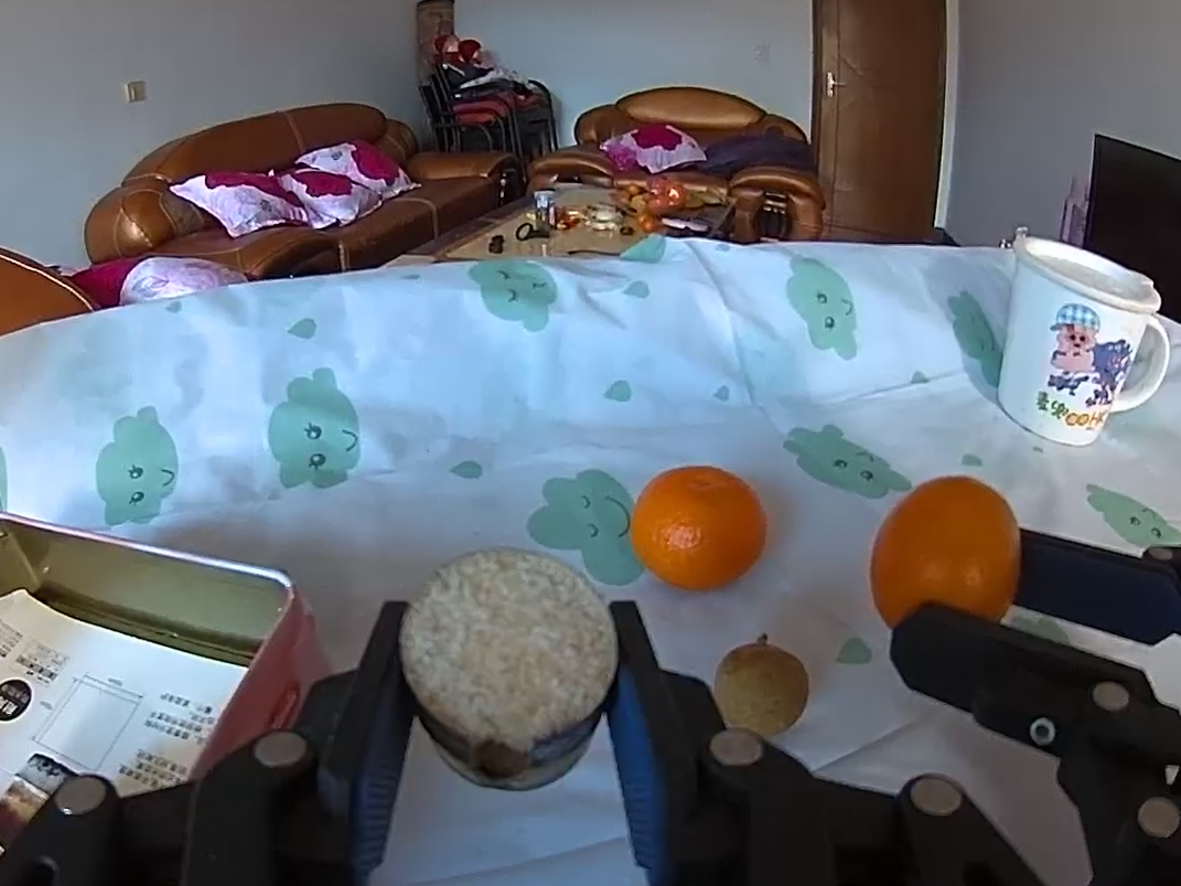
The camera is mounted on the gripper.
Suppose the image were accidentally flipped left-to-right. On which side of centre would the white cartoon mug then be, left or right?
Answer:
left
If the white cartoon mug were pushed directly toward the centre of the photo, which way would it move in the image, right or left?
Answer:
left
